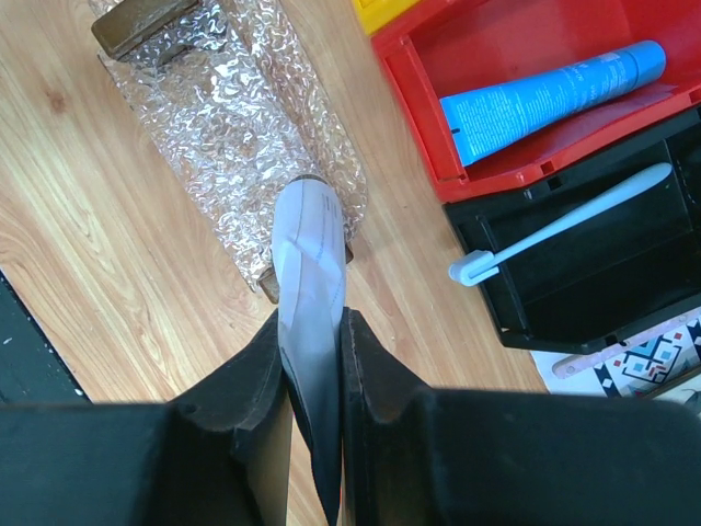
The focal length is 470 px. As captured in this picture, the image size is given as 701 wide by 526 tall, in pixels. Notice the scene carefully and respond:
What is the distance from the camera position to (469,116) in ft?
1.01

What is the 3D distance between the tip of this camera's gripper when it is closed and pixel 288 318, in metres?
0.03

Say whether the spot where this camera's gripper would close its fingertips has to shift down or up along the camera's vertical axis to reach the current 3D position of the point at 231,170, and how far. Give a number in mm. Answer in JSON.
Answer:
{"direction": "up", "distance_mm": 73}

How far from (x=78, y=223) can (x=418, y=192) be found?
0.27 metres

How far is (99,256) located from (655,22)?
0.42m

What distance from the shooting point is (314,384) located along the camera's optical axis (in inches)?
4.17

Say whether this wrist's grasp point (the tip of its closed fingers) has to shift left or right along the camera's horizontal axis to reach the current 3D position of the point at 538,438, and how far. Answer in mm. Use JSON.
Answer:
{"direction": "right", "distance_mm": 30}

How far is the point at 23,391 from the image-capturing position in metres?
0.38

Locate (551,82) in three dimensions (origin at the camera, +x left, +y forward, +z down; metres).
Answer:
(-0.127, 0.307, -0.115)

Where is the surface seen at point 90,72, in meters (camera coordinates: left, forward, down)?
(0.189, 0.325, -0.138)

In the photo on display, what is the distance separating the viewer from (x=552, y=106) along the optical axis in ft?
1.01

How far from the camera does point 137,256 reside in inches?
14.19

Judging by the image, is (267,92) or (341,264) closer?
(341,264)

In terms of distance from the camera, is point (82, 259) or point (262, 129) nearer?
point (262, 129)

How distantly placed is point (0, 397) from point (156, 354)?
140mm

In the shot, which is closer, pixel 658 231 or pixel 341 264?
pixel 341 264

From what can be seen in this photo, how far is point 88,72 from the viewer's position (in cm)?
32.5

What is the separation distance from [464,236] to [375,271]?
0.08 metres

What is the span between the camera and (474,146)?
309mm

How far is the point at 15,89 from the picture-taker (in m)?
0.32

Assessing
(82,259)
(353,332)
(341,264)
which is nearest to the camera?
(353,332)

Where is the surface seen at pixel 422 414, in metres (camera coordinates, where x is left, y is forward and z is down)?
(-0.005, 0.036, 0.012)

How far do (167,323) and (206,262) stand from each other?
0.06 m

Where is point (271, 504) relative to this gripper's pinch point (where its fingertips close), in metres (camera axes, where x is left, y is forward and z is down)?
(-0.005, -0.076, 0.020)

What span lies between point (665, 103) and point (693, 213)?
13.2 centimetres

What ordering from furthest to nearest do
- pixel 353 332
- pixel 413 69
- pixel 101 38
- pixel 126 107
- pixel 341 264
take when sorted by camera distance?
1. pixel 126 107
2. pixel 413 69
3. pixel 101 38
4. pixel 341 264
5. pixel 353 332

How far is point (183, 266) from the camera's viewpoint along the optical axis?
365 millimetres
